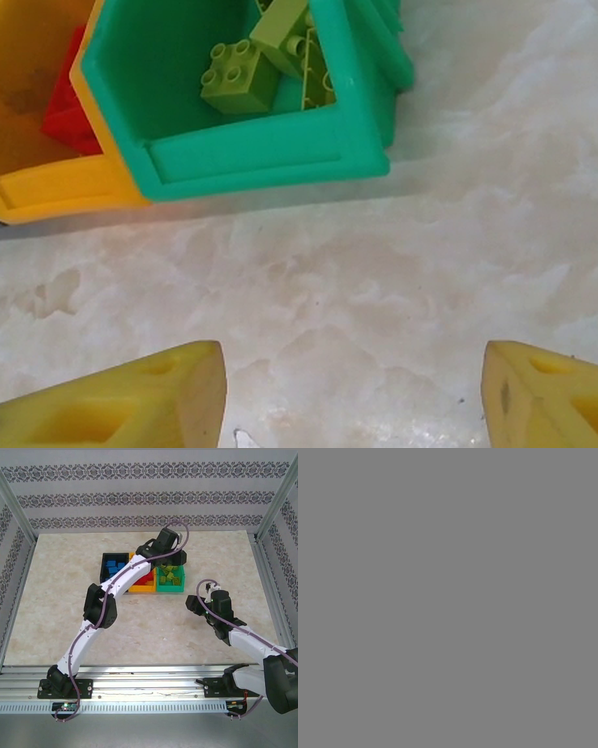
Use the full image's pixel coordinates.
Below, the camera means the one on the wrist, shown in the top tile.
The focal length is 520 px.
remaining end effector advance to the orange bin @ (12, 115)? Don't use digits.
twenty-one centimetres

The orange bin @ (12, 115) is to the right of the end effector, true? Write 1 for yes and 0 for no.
0

